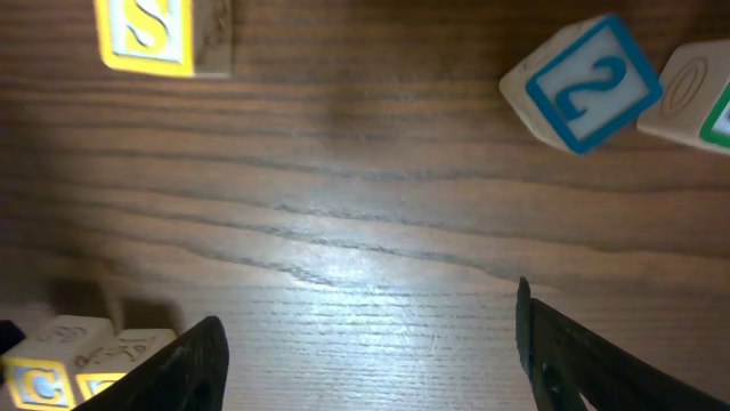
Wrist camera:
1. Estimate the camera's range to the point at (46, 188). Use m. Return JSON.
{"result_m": 0.166}
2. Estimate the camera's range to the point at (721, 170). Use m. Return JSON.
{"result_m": 0.141}
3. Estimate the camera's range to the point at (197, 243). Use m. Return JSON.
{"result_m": 0.169}
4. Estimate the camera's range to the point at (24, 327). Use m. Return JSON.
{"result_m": 0.194}
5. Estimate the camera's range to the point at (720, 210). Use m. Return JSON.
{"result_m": 0.146}
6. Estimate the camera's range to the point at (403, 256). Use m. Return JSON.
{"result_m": 0.163}
